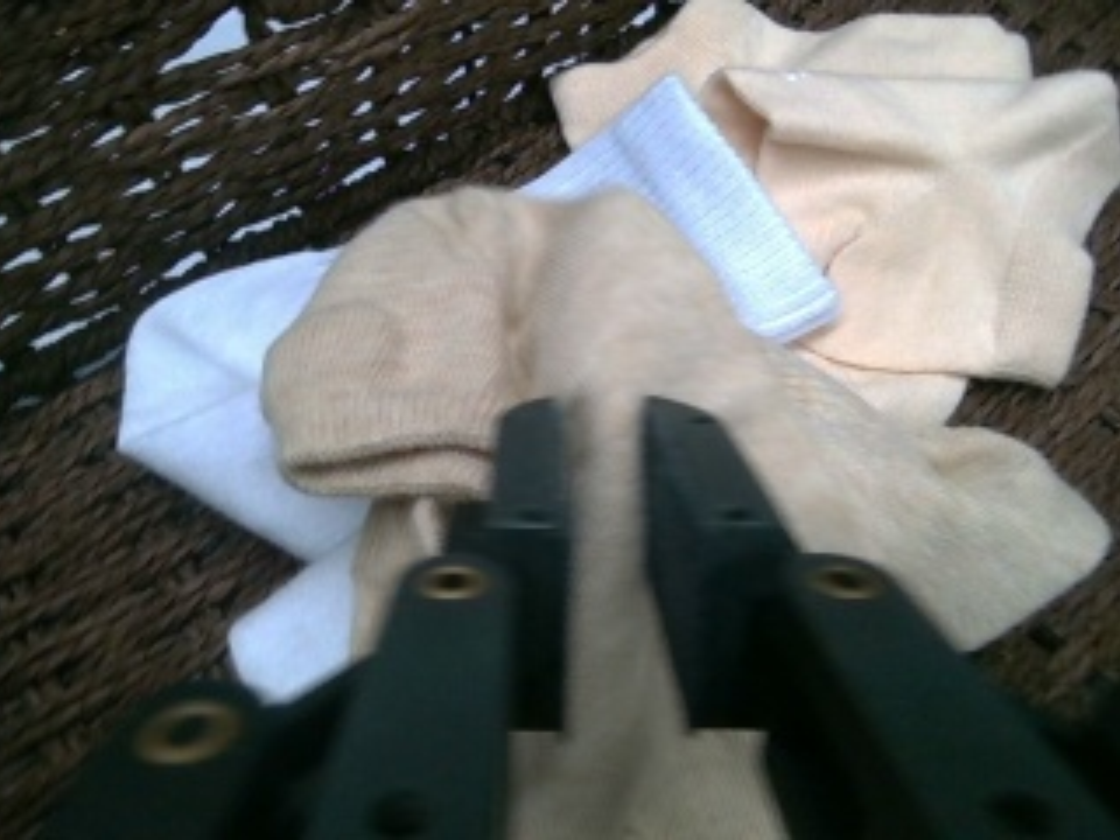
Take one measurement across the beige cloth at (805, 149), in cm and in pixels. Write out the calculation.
Physical span ≈ 12.6 cm
Opposite edges: (624, 59), (1088, 291)
Apparent span = √((1088 − 624)² + (291 − 59)²) = 519 px
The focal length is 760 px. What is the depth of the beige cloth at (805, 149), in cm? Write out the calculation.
Depth = focal length × physical span / apparent span = 760 × 12.6 / 519 = 18.5 cm
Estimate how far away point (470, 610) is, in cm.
6.7
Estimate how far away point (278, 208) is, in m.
0.188
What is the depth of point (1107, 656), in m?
0.142
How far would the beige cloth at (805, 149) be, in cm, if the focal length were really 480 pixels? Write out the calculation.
Depth = focal length × physical span / apparent span = 480 × 12.6 / 519 = 11.7 cm
